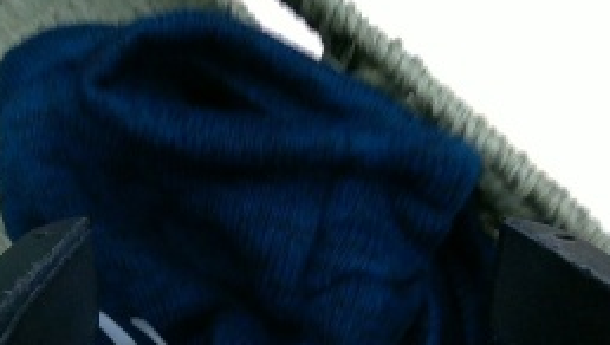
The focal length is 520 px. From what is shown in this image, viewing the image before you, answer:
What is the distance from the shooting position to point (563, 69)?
10.38 inches

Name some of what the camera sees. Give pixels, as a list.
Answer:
- crumpled dark blue cloth (256,237)

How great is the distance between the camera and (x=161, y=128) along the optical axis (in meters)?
0.125

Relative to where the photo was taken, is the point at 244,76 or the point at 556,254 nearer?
the point at 556,254

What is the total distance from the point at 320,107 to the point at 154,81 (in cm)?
4.4

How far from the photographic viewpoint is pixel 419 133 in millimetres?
121

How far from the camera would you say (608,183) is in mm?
248

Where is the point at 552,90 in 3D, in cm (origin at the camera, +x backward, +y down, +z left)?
(-26.0, -3.8, -11.6)

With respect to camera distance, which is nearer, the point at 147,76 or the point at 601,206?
the point at 147,76

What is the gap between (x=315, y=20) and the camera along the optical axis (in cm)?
13.2

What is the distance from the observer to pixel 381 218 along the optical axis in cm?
12.6

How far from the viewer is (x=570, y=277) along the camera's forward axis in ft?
0.263

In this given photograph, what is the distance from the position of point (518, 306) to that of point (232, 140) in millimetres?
70

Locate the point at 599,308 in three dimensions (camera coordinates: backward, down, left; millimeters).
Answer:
(-75, 19, -41)

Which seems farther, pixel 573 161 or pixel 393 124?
pixel 573 161

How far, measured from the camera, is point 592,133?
25.5 centimetres

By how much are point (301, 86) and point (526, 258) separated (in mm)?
65

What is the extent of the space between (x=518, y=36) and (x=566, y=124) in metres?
0.049
